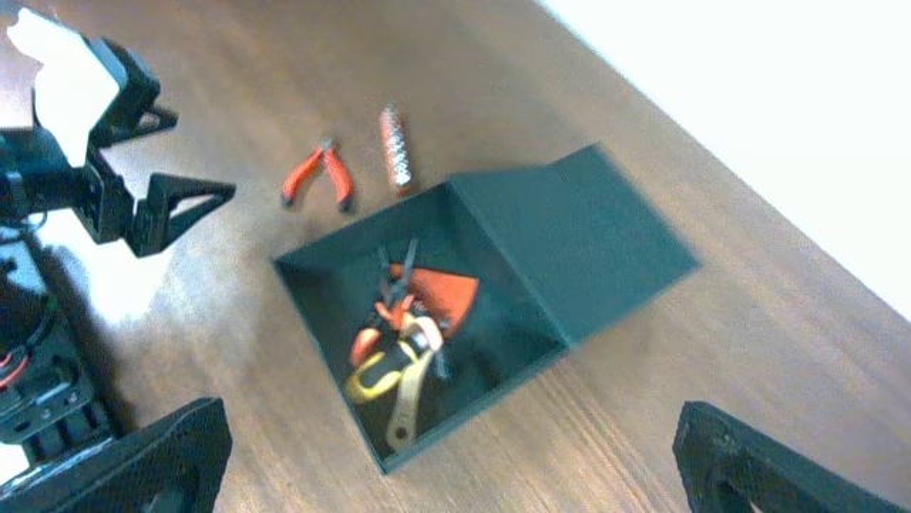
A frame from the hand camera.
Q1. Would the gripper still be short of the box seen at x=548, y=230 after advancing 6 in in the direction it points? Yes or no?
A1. Yes

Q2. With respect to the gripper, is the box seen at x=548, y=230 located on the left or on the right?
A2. Right, no doubt.

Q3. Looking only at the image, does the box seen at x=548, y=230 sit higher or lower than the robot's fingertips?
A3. The box seen at x=548, y=230 is higher in the image.

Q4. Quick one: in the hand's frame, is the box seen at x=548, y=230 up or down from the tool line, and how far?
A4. Shift 4.2 in down.

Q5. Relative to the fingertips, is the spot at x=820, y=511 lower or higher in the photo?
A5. In the photo, the spot at x=820, y=511 appears lower than the fingertips.

